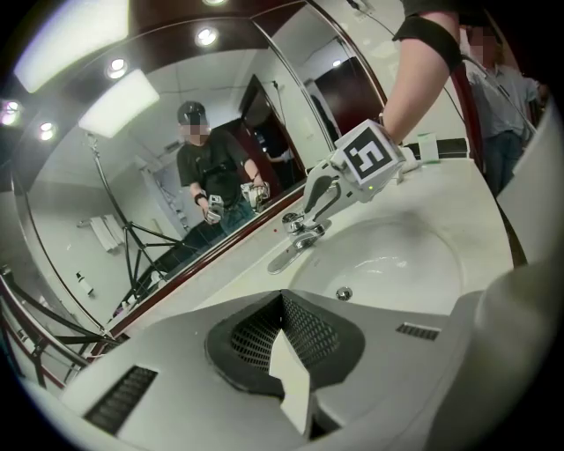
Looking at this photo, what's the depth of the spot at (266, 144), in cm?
About 176 cm.
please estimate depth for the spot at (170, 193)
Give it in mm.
About 1697 mm.
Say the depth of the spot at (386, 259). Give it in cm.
About 35 cm.
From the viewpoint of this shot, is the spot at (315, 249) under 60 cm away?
Yes.
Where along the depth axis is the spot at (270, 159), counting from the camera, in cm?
About 185 cm.
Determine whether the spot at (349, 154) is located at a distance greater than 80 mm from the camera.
Yes.
